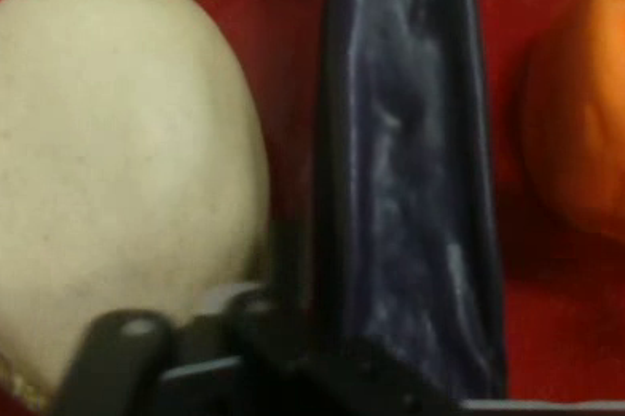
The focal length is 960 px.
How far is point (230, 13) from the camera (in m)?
0.25
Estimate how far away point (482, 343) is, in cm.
18.1
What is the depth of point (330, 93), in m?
0.20
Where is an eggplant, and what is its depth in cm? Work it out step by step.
Location: (407, 259)
Endpoints: (323, 50), (482, 45)
Apparent span = sqrt((482 - 323)^2 + (50 - 45)^2) = 159 px
Real span: about 3.3 cm
Distance from the camera = focal length * real span / apparent span = 960 * 3.3 / 159 = 19.9 cm
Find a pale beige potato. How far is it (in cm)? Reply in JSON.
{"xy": [88, 163], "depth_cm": 17.5}
